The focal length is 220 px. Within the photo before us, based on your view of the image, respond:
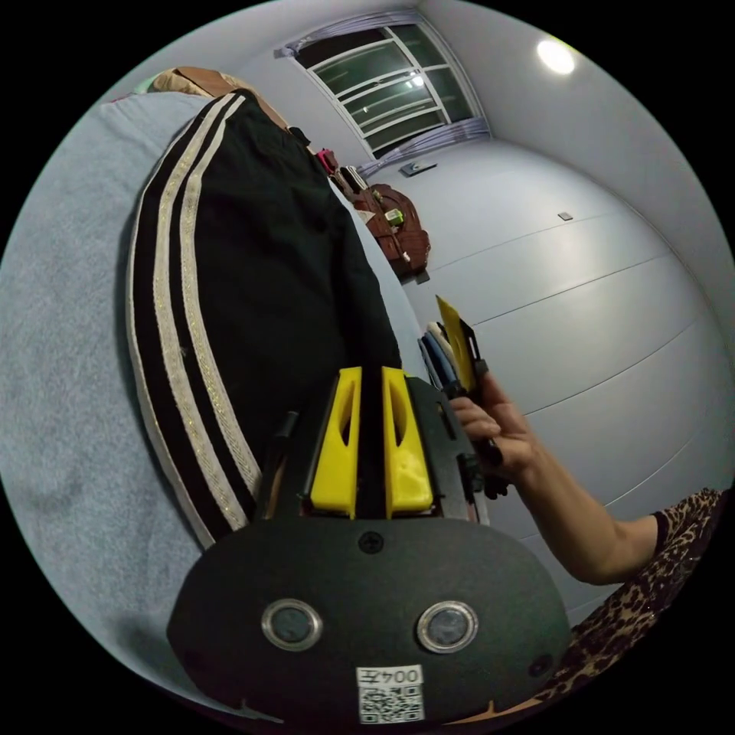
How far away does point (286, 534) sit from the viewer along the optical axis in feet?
0.154

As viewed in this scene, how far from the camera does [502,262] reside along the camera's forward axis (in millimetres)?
1117

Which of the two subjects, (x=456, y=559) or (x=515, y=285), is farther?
(x=515, y=285)

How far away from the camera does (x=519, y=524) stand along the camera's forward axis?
71.9cm

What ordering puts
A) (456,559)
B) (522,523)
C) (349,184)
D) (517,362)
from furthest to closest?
(349,184)
(517,362)
(522,523)
(456,559)

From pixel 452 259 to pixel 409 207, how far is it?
84.2cm

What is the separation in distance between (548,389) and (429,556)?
1.158 meters

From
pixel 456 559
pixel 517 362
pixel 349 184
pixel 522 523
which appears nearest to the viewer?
pixel 456 559

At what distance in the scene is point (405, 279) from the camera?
4.717 ft

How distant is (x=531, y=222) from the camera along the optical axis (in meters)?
1.061

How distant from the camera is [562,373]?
0.818 m

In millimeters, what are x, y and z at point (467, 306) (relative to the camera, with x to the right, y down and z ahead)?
(565, -412, 1169)

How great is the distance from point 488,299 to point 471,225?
28.38 inches

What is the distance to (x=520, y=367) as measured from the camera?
0.940m

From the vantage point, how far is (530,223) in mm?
1061

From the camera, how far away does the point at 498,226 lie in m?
1.189

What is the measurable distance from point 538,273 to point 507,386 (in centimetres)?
74.3

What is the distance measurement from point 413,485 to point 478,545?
2.9 cm

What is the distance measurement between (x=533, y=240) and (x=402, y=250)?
92.6cm

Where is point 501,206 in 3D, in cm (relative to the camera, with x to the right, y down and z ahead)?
(103.3, -135.0, 121.0)

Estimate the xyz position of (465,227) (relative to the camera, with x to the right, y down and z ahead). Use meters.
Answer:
(0.709, -1.134, 1.325)

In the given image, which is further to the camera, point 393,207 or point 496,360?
point 393,207

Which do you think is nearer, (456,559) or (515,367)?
(456,559)
